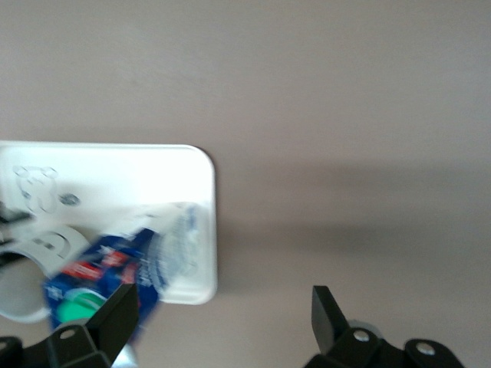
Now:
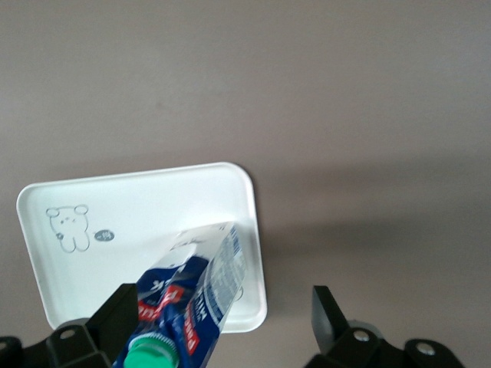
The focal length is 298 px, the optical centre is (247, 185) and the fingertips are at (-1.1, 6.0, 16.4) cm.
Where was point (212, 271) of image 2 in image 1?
[161, 243]
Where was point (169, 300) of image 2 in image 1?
[112, 264]
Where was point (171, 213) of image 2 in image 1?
[135, 187]
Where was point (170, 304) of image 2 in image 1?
[112, 268]
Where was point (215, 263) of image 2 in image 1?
[166, 237]
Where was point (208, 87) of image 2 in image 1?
[183, 72]
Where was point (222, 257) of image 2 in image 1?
[173, 233]
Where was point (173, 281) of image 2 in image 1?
[120, 248]
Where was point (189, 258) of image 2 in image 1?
[141, 230]
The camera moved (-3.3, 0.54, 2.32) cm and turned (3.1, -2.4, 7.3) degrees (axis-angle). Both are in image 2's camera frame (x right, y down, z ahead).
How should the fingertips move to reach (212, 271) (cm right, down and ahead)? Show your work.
Same point in image 1: (161, 243)
Lens distortion: small
With the camera's turn undone = (161, 243) rotated by (-3.1, 2.4, -7.3) degrees = (182, 269)
Shift in x = 182 - 212 = -30 px
Pixels from centre = 182 - 247 = -65 px
Depth = (focal length × move right - pixels from centre × move ahead) / shift = (298 × (-3.3) - (-65) × 2.32) / (-30) = (-983.4 - (-150.8)) / (-30) = -832.6 / (-30) = 27.8 cm
Right of the camera = (x - centre x) × depth / focal length = (212 - 247) × 27.8 / 298 = -3.3 cm
Down from the camera = (y - centre y) × depth / focal length = (271 - 185) × 27.8 / 298 = 8.0 cm
From the fingertips = (right, down, depth) - fingertips = (-3.3, 8.0, 27.8) - (-1.1, 6.0, 16.4) = (-2.2, 2.0, 11.4) cm
Between the fingers? no
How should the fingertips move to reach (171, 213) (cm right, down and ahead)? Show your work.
Same point in image 1: (135, 187)
Lens distortion: small
With the camera's turn undone = (135, 187) rotated by (-3.1, 2.4, -7.3) degrees = (151, 216)
Shift in x = 151 - 171 = -20 px
Pixels from centre = 151 - 247 = -96 px
Depth = (focal length × move right - pixels from centre × move ahead) / shift = (298 × (-3.3) - (-96) × 2.32) / (-20) = (-983.4 - (-222.72)) / (-20) = -760.68 / (-20) = 38.0 cm
Right of the camera = (x - centre x) × depth / focal length = (171 - 247) × 38.0 / 298 = -9.7 cm
Down from the camera = (y - centre y) × depth / focal length = (213 - 185) × 38.0 / 298 = 3.6 cm
From the fingertips = (right, down, depth) - fingertips = (-9.7, 3.6, 38.0) - (-1.1, 6.0, 16.4) = (-8.6, -2.4, 21.6) cm
Between the fingers? no
